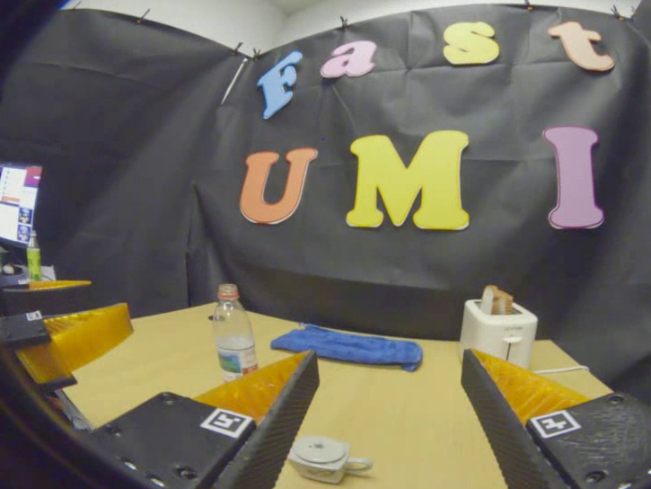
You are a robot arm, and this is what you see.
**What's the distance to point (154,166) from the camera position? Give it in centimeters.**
102.3 cm.

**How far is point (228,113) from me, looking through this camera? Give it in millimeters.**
1181 mm.

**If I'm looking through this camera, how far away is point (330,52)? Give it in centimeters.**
96.8 cm.

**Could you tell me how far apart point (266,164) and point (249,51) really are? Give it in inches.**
38.5 in.

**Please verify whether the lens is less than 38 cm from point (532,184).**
No.

